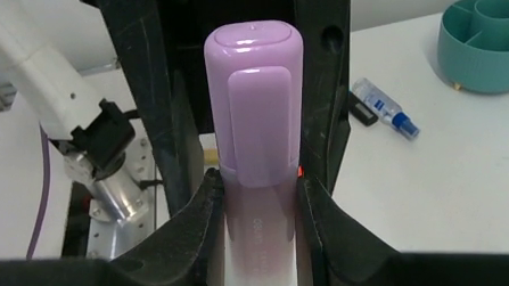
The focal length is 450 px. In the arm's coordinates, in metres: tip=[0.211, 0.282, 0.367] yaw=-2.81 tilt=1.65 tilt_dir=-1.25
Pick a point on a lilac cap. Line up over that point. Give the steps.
Lilac cap: pixel (254, 58)
Where the gripper would land: (262, 183)
Gap right in the picture ≈ 0.006 m
Gap up in the picture ≈ -0.005 m (as if seen from straight overhead; perspective puts the point's pixel above the landing spot)
Picture right, in the arm's axes = (cos(yaw), sin(yaw)) = (cos(-2.81), sin(-2.81)) = (-0.946, -0.326)
Picture up, in the arm's axes = (-sin(yaw), cos(yaw)) = (0.326, -0.946)
Move = gap right × picture right + gap up × picture up = 0.006 × (-0.946, -0.326) + (-0.005) × (0.326, -0.946) = (-0.007, 0.003) m
Goal = tip + move = (0.211, 0.282) + (-0.007, 0.003) = (0.204, 0.285) m
Distance to move = √((-0.007)² + 0.003²) = 0.008 m
Lined up to begin with (within 0.02 m)? 0.008 < 0.02, so yes
